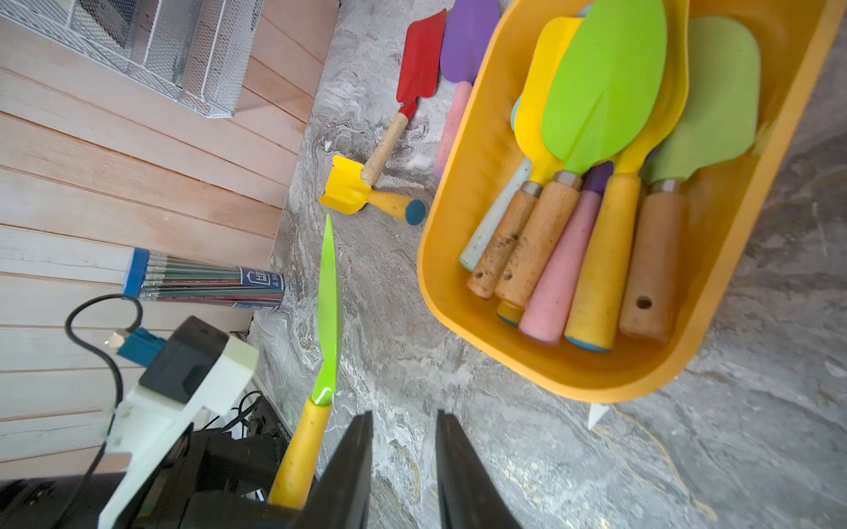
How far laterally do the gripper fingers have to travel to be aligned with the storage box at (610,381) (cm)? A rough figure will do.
right by 10

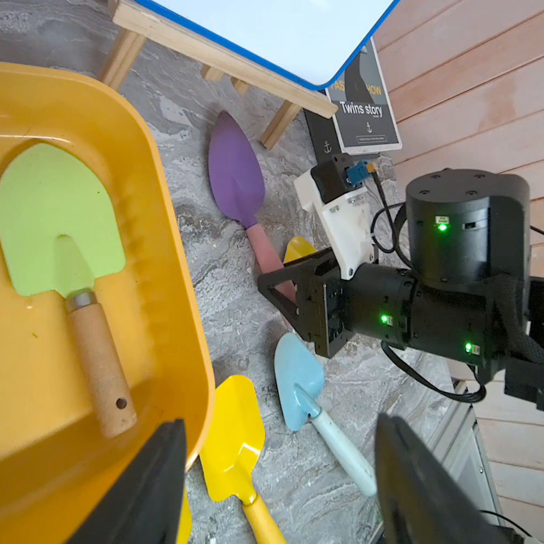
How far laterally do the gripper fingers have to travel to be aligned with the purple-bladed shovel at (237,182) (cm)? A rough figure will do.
left by 4

